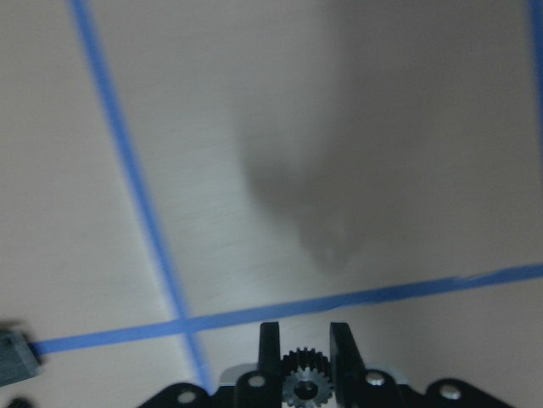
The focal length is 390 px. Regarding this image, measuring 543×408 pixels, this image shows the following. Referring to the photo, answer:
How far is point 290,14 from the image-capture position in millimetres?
214

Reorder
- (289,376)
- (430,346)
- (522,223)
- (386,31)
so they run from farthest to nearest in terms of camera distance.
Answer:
(430,346), (522,223), (386,31), (289,376)

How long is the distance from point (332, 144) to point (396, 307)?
111 mm

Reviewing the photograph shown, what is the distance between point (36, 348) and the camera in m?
0.27

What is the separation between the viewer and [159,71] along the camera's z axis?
224 millimetres

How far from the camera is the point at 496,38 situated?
212 millimetres

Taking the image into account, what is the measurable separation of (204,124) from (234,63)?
0.126 ft

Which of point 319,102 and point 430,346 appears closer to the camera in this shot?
point 319,102

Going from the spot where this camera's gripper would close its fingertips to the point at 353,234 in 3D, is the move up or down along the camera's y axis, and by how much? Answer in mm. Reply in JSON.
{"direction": "up", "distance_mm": 40}

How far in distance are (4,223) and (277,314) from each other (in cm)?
18.3

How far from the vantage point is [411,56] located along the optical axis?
216 millimetres

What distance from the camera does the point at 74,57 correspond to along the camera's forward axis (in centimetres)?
22.4

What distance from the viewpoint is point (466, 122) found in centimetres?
22.3

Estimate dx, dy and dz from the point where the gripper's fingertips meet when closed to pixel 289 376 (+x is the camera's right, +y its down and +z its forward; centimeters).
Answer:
(-0.6, 0.8, -0.9)

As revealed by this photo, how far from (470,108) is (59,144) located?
24.0 centimetres

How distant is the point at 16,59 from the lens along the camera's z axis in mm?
225

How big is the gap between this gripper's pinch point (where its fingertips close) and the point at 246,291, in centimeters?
9.6

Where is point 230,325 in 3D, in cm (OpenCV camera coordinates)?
(-2.8, 7.8, 25.7)

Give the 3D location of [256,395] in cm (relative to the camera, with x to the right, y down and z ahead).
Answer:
(-0.5, 5.1, 10.7)

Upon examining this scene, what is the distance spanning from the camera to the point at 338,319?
0.829ft

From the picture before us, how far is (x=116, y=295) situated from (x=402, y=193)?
191 millimetres

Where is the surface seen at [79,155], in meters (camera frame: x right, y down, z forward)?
(-0.117, -0.030, 0.236)

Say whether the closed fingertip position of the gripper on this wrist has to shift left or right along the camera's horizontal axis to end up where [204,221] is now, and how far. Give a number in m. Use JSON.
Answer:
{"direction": "left", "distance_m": 0.055}

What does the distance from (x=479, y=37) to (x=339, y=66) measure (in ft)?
0.25

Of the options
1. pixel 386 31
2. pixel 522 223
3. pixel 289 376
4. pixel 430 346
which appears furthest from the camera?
pixel 430 346

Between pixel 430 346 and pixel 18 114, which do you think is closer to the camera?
pixel 18 114
